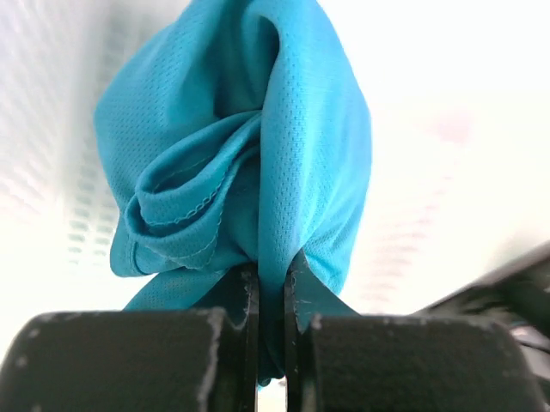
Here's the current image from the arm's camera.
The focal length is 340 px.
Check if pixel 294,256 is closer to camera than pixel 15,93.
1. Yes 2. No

1

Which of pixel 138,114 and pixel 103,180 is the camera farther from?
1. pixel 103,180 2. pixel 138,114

1

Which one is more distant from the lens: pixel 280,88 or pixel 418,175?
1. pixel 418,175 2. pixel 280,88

1

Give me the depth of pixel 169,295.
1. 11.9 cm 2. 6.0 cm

1

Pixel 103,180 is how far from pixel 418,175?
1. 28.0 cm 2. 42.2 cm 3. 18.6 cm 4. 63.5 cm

1

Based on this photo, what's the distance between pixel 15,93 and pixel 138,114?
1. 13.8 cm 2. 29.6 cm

1

